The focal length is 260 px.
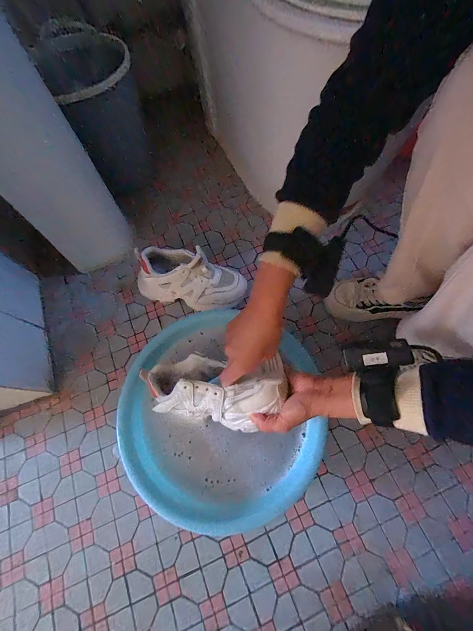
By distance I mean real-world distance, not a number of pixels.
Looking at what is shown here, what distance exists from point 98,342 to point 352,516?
2.002 feet

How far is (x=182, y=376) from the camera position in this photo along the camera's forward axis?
0.466 metres

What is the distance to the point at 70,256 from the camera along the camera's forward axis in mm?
615

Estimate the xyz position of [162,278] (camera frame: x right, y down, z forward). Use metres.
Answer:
(-0.156, -0.078, 0.556)

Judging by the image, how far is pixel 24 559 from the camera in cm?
46.2

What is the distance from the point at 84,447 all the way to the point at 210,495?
0.935 feet

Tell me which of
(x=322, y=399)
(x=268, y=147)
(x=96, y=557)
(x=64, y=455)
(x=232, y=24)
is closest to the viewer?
(x=322, y=399)

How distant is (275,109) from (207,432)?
2.290 ft

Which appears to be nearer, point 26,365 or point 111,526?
point 111,526

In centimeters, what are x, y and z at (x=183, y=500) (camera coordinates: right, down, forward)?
(-8.3, 28.8, 41.0)

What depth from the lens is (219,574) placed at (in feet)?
1.460

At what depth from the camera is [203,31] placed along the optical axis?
1.292 feet

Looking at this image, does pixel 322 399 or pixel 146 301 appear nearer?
pixel 322 399

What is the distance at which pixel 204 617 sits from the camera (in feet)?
1.398

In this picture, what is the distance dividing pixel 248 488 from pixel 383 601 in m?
0.273

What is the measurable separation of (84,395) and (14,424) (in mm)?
147

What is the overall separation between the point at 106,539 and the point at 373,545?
46.5 centimetres

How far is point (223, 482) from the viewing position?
0.433 meters

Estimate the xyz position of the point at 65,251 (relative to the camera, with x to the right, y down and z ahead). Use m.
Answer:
(-0.390, -0.147, 0.600)

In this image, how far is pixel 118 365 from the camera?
0.587 metres

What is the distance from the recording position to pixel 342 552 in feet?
1.472

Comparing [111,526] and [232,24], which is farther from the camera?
[111,526]

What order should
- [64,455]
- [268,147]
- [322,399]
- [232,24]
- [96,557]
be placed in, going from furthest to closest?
[268,147]
[64,455]
[96,557]
[232,24]
[322,399]
